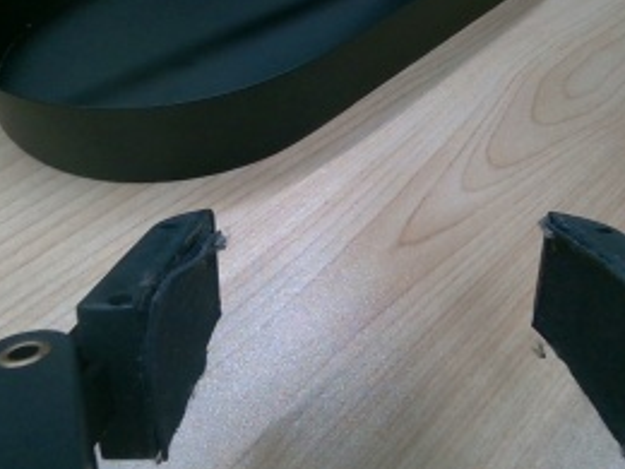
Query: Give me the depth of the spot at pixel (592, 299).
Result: 8.2 centimetres
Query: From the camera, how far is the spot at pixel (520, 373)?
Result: 12.7 centimetres
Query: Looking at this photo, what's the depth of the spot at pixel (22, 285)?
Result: 15.1 centimetres
